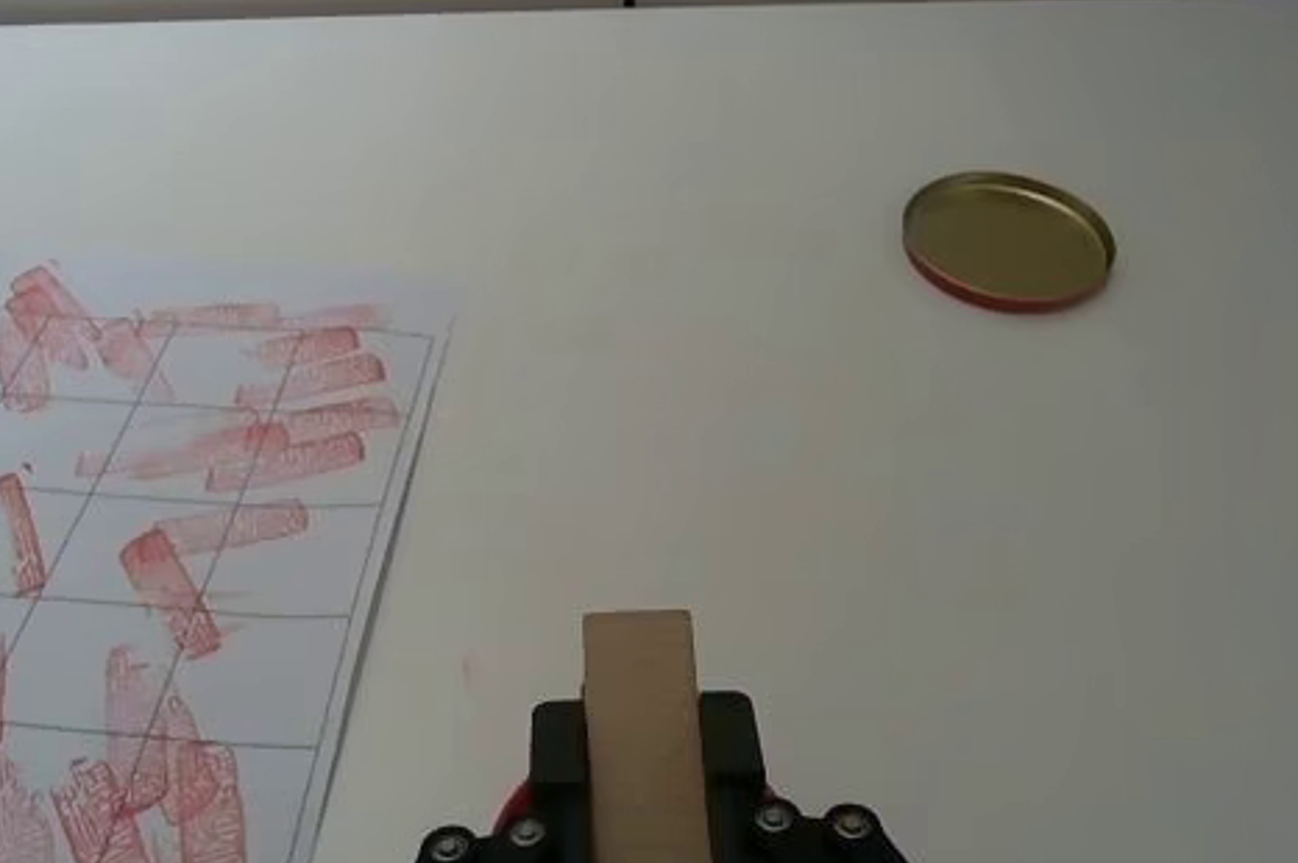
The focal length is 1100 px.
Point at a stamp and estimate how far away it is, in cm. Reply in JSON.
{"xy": [644, 775], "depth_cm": 15.9}
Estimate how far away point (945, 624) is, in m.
0.27
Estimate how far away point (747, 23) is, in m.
0.43
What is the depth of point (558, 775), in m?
0.16
